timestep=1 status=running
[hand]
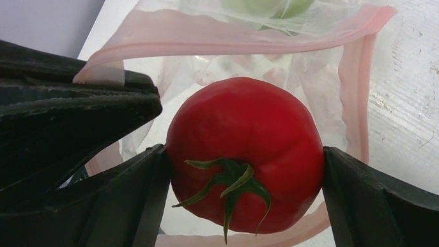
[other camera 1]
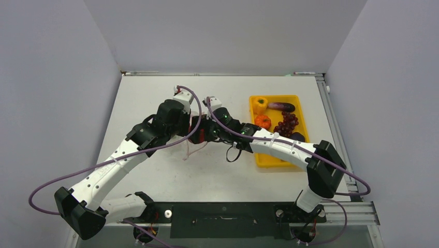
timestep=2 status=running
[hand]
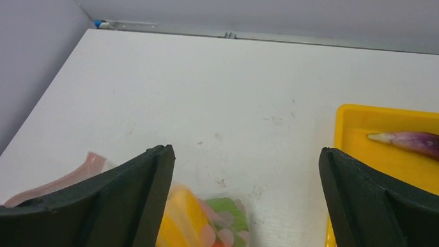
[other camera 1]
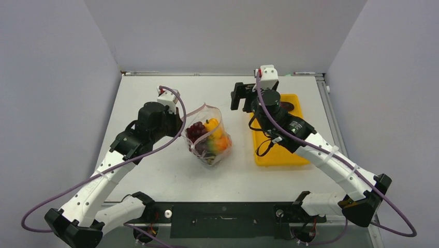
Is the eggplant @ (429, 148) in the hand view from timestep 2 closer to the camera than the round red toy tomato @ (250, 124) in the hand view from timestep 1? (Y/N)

N

